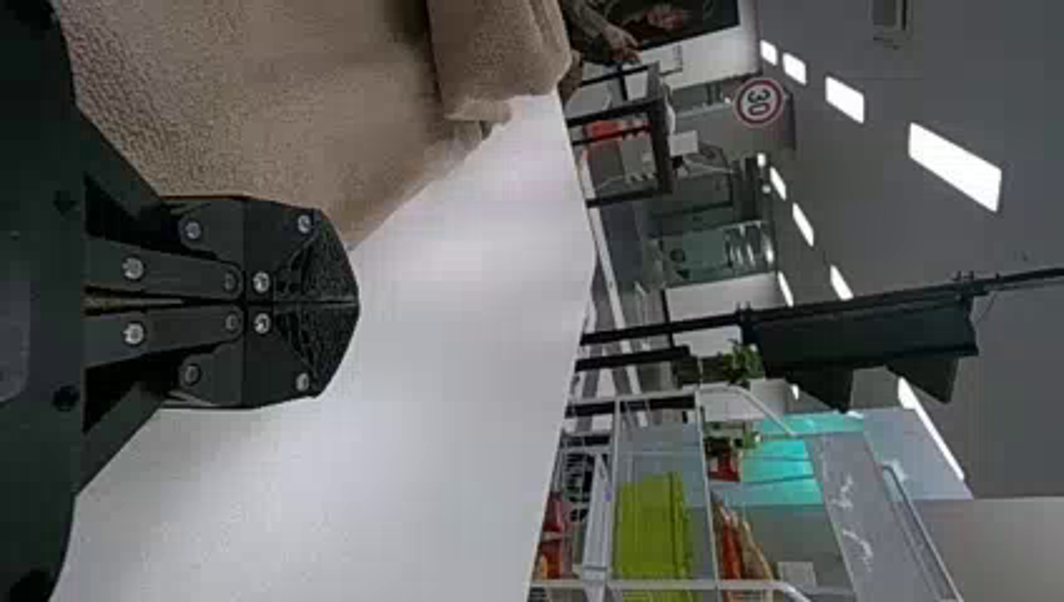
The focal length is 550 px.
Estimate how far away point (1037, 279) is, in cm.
187.9
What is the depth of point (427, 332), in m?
0.37
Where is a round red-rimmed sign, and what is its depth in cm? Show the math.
Pixel: (759, 104)
Edge pixels: (736, 102), (784, 102)
Size in the image = 784 - 736 = 48 px
Real size ≈ 45.4 cm
Distance from the camera = focal length * real size / size in the image = 550 * 45.4 / 48 = 520.2 cm
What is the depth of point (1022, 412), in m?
3.40
